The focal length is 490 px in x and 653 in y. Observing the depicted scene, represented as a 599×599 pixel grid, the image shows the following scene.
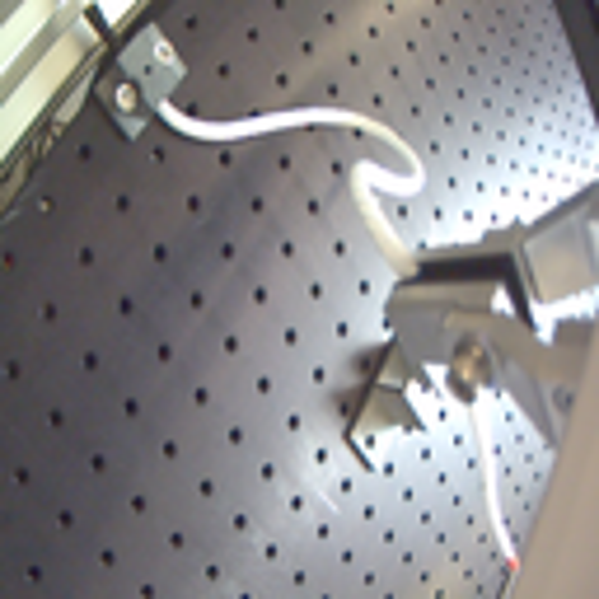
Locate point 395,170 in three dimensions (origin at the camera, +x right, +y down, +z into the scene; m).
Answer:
(0.055, -0.060, 0.291)

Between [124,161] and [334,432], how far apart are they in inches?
6.02

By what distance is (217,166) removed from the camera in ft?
0.74

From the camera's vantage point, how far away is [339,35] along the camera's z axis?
267 millimetres

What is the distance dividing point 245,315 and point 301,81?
99 mm

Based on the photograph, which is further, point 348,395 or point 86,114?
point 348,395

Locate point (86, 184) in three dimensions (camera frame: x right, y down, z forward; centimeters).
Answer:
(-9.2, -3.8, 19.3)

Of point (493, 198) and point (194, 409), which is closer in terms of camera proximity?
point (194, 409)

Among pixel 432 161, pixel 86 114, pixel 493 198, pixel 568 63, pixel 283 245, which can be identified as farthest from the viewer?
pixel 568 63

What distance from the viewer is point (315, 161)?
0.847 ft

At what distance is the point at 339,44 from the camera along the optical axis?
10.51 inches

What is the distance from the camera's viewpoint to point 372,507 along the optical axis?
28.5 cm

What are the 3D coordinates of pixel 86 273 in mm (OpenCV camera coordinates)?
(-91, -9, 193)

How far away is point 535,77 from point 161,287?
0.36m

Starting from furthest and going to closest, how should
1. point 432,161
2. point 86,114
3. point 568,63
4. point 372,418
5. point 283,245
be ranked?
point 568,63 → point 432,161 → point 372,418 → point 283,245 → point 86,114

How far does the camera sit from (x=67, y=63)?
247 mm

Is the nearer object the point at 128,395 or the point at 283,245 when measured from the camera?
the point at 128,395

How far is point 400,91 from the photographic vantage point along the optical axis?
0.29 m

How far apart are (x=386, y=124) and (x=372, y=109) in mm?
12

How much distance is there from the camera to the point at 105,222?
7.78 inches

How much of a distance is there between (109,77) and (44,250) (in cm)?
6.2

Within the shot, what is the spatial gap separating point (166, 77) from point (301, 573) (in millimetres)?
204

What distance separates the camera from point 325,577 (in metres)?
0.27
